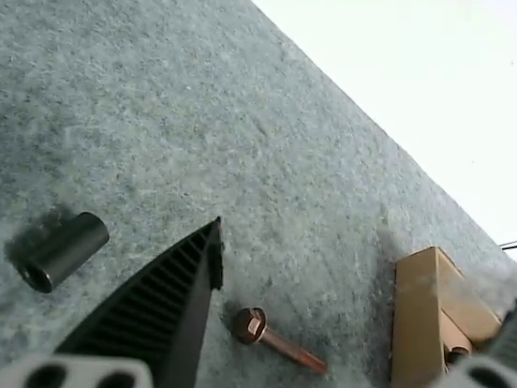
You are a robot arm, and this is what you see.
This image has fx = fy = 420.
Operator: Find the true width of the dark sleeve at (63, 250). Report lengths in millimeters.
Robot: roughly 19 mm
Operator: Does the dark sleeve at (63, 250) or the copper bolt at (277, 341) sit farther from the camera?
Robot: the copper bolt
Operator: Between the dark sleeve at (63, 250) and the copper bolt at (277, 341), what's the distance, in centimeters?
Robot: roughly 12.5 cm
